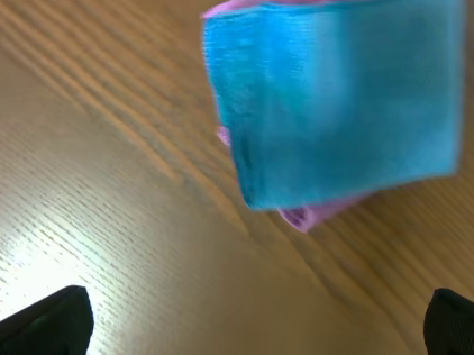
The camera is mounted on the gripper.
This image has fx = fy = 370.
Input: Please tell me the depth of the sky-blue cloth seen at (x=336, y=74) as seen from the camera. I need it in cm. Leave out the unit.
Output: 20.2
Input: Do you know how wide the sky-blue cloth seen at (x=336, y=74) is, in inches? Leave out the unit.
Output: 5.8
